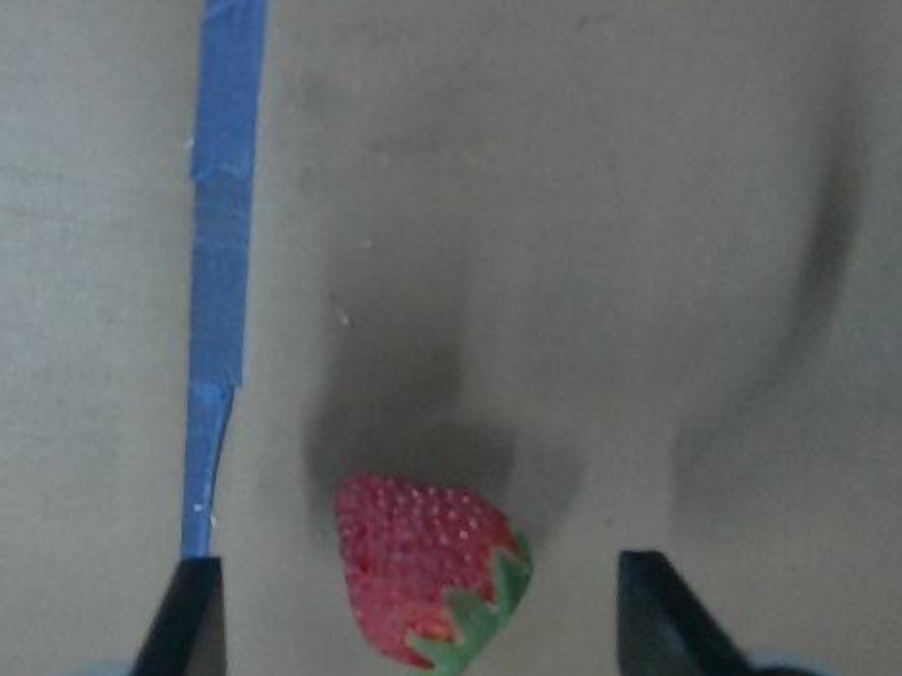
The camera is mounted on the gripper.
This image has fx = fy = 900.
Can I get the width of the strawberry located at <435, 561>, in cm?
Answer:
3.6
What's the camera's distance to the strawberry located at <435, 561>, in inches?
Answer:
6.2
